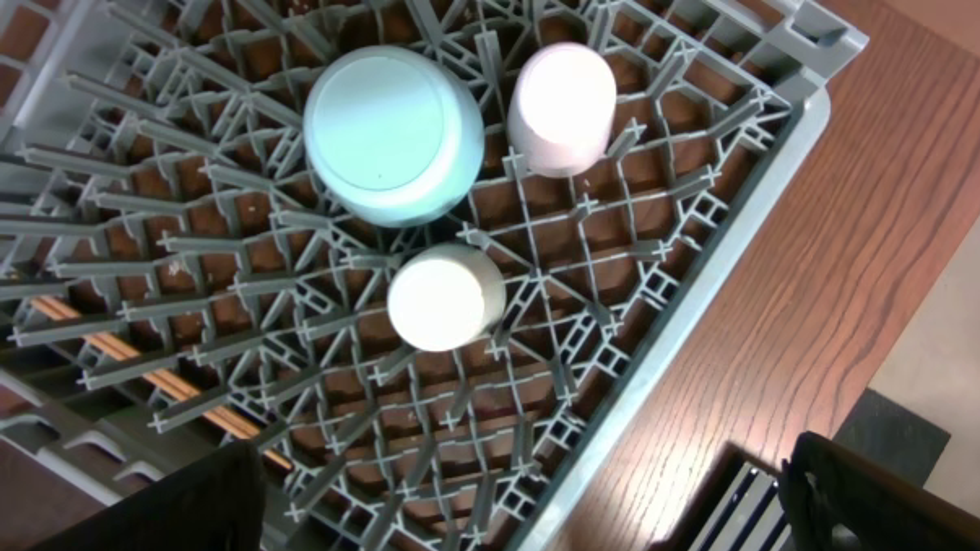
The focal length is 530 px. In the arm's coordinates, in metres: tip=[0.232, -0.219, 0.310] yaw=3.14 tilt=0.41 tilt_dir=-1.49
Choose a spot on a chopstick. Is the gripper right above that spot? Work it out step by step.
Chopstick: pixel (179, 389)
Spot straight below the gripper: (531, 325)
Gap right in the image ≈ -0.277 m
Gap up in the image ≈ -0.052 m
Image right, in the arm's axes = (cos(yaw), sin(yaw)) = (cos(3.14), sin(3.14)) = (-1.000, 0.002)
Image up, in the arm's axes = (-sin(yaw), cos(yaw)) = (-0.002, -1.000)
Move = gap right × image right + gap up × image up = -0.277 × (-1.000, 0.002) + (-0.052) × (-0.002, -1.000) = (0.277, 0.051) m
Target = tip + move = (0.232, -0.219) + (0.277, 0.051) = (0.509, -0.168) m
Distance to move = √(0.277² + 0.051²) = 0.282 m
Lined up (within 0.02 m)? 0.282 ≥ 0.02, so no
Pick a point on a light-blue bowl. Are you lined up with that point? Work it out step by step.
Light-blue bowl: pixel (392, 114)
Spot straight below the gripper: (531, 325)
Gap right in the image ≈ -0.083 m
Gap up in the image ≈ 0.135 m
Image right, in the arm's axes = (cos(yaw), sin(yaw)) = (cos(3.14), sin(3.14)) = (-1.000, 0.002)
Image up, in the arm's axes = (-sin(yaw), cos(yaw)) = (-0.002, -1.000)
Move = gap right × image right + gap up × image up = -0.083 × (-1.000, 0.002) + 0.135 × (-0.002, -1.000) = (0.083, -0.135) m
Target = tip + move = (0.232, -0.219) + (0.083, -0.135) = (0.315, -0.354) m
Distance to move = √(0.083² + (-0.135)²) = 0.158 m
Lined up (within 0.02 m)? 0.158 ≥ 0.02, so no
